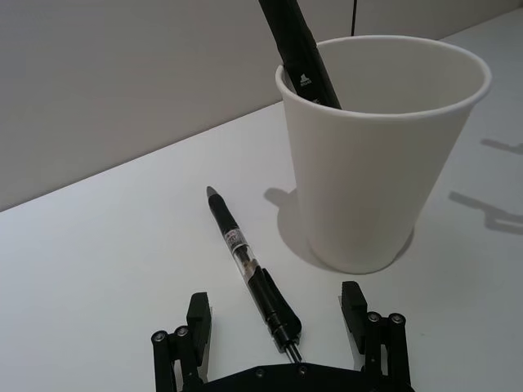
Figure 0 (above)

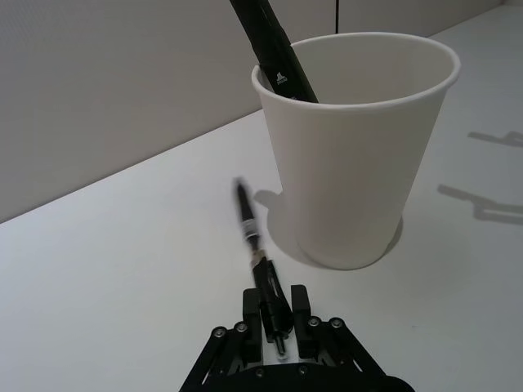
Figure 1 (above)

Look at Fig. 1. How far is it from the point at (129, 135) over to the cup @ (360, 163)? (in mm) approximately 239 mm
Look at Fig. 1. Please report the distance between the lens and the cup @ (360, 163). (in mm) approximately 130 mm
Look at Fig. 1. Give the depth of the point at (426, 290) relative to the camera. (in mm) approximately 179 mm
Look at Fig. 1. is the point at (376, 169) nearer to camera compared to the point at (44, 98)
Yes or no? yes
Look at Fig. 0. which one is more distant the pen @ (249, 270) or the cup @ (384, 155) the pen
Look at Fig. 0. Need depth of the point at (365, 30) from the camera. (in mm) approximately 391 mm
